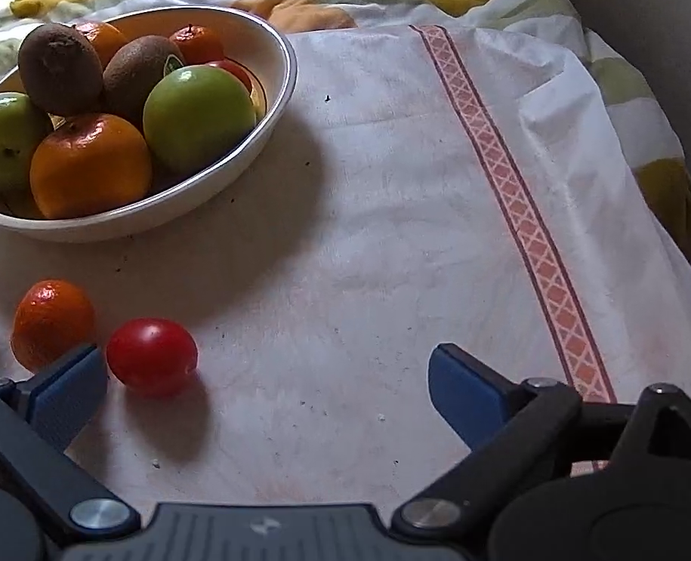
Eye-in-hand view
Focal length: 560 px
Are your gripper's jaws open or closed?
Wide open.
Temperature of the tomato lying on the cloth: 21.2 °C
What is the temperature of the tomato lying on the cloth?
The tomato lying on the cloth is at 21.2 °C.
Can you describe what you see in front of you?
I see a bowl of mixed fruit on a white cloth with a red patterned stripe, with a tomato and a mandarin lying outside the bowl and my gripper's jaws in the foreground.
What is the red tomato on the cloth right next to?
The red tomato is next to a small orange mandarin.
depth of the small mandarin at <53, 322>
Estimated at 188 mm.
